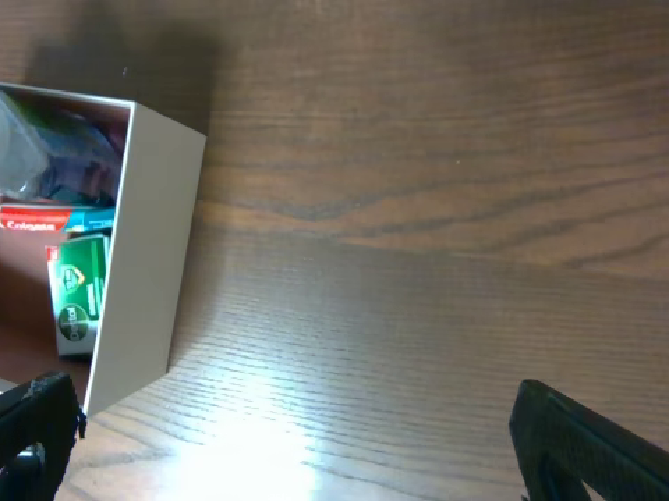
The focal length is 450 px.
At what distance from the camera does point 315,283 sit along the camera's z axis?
320mm

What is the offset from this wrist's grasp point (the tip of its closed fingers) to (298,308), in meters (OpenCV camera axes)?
(-0.016, 0.007, 0.228)

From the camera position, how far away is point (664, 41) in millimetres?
282

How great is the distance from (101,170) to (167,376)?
0.163 meters

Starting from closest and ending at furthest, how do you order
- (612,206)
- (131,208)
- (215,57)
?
1. (131,208)
2. (612,206)
3. (215,57)

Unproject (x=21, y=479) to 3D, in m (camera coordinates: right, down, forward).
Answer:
(-0.056, 0.041, 0.075)

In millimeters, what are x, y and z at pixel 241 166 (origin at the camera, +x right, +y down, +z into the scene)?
(-68, -62, 326)

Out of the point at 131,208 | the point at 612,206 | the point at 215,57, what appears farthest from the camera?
the point at 215,57

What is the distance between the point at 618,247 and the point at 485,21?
6.38 inches

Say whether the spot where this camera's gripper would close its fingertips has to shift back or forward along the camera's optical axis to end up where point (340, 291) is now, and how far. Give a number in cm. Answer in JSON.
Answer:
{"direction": "forward", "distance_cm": 22.2}

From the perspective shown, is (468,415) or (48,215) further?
(48,215)

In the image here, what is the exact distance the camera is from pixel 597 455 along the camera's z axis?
2.94 inches

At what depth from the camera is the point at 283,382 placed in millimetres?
326

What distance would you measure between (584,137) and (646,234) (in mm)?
68

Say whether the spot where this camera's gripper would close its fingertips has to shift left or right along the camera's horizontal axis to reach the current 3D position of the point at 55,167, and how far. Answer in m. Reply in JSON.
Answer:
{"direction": "left", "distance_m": 0.158}

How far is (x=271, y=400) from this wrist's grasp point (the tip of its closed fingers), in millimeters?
248

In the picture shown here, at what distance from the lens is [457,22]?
299 mm

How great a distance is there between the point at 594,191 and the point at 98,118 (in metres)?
0.327

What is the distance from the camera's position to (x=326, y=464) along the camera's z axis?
1.057ft

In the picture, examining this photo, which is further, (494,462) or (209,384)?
(209,384)

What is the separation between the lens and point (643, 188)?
0.286 metres

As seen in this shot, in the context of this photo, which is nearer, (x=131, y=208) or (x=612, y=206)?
(x=131, y=208)

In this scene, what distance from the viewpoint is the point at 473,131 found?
0.300 m

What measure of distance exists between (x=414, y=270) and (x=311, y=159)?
0.342 ft

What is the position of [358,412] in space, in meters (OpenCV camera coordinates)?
(0.016, 0.113, 0.317)

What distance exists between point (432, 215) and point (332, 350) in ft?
0.377

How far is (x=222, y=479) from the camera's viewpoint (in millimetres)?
336
